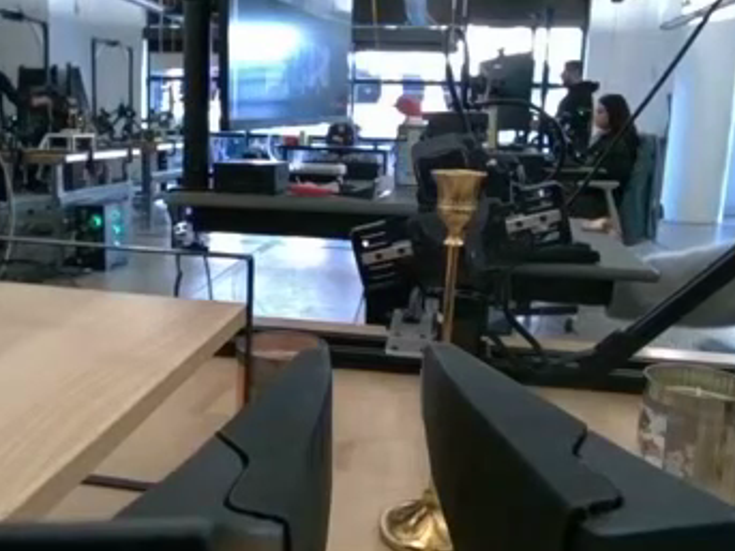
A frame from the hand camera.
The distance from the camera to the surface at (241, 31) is 1.07 m.
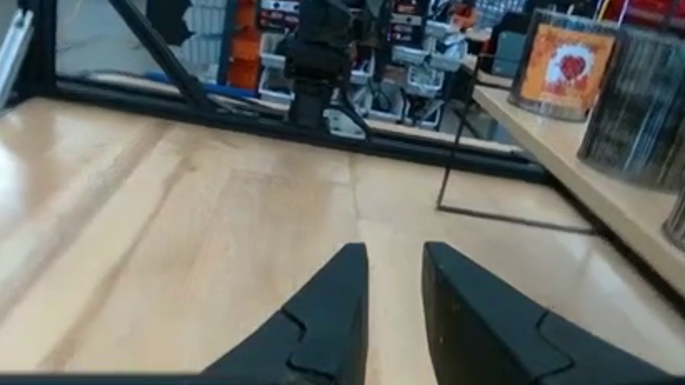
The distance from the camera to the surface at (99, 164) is 0.56 m.
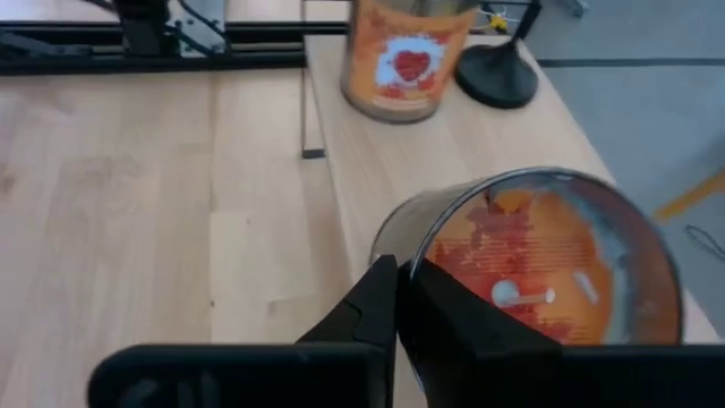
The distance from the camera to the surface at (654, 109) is 2.03 m.
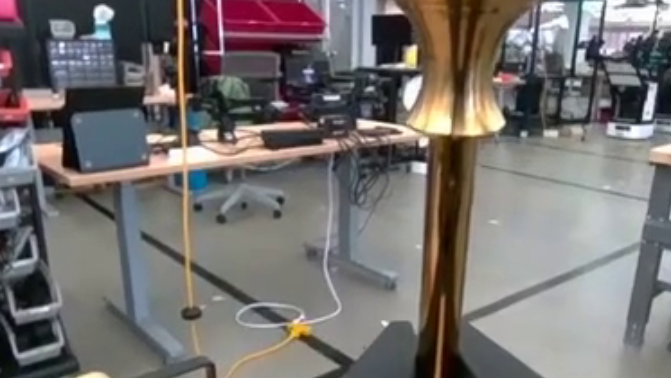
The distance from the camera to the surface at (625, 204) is 4.45 m.
